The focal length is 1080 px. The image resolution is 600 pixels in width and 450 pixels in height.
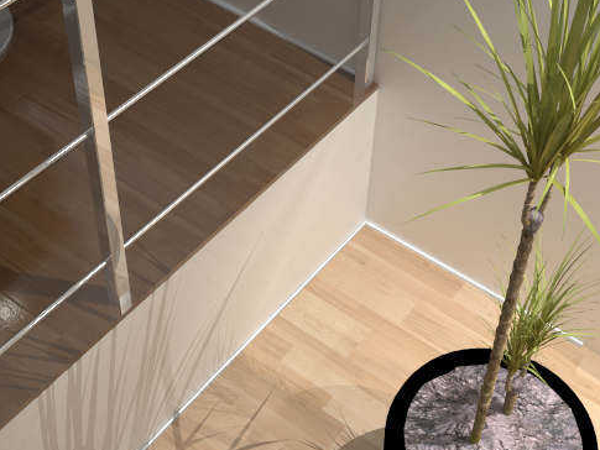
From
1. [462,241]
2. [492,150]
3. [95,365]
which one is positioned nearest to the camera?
[95,365]

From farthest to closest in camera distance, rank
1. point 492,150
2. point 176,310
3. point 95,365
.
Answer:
point 492,150 > point 176,310 > point 95,365

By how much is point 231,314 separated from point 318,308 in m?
0.27

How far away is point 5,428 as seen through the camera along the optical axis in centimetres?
181

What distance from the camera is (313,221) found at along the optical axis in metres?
2.44

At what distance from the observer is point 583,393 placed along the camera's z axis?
93.8 inches

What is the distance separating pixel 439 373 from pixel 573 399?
0.81ft

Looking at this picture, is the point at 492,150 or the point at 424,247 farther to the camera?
the point at 424,247

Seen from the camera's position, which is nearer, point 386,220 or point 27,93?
point 27,93

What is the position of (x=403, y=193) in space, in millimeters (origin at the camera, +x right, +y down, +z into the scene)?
(245, -75, 2540)

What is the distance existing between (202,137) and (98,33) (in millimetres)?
418

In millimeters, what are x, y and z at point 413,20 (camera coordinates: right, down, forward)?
(232, -418, 2178)

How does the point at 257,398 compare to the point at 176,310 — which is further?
the point at 257,398

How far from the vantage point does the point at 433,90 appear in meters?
2.27

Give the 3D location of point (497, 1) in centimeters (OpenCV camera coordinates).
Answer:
(38, -42, 201)

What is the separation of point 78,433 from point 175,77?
2.58 ft

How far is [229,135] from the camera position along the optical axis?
224cm

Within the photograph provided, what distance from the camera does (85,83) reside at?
156 centimetres

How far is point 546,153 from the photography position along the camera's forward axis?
1.37 meters

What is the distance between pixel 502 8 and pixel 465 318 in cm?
80

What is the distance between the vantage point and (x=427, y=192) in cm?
248

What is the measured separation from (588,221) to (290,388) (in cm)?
120

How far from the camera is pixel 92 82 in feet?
5.13
